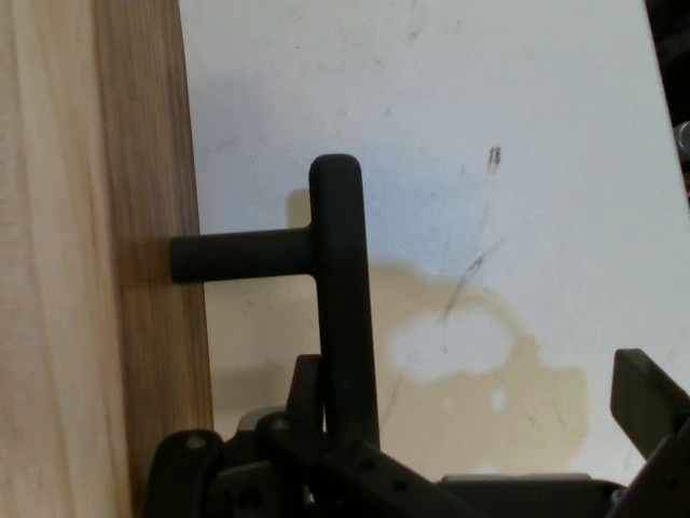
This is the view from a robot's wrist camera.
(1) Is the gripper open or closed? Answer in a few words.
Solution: Open
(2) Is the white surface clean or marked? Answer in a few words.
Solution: Marked with scuffs
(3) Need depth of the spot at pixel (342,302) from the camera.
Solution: Depth: 17.7cm.
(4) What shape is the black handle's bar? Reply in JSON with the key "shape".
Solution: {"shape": "long and straight with a rounded end"}
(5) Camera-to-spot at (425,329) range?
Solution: Maybe 25.8cm.
